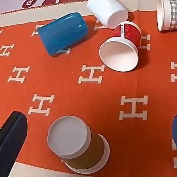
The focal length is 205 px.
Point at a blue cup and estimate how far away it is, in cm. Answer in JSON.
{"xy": [62, 32], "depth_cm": 43.1}
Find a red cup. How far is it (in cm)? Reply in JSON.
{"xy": [122, 46], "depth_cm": 35.8}
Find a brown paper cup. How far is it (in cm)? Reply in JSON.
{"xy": [80, 148], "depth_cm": 22.7}
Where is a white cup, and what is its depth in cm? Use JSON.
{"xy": [107, 9], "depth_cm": 44.4}
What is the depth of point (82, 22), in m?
0.44
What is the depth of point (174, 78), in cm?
35.1
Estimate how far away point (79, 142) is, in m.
0.23
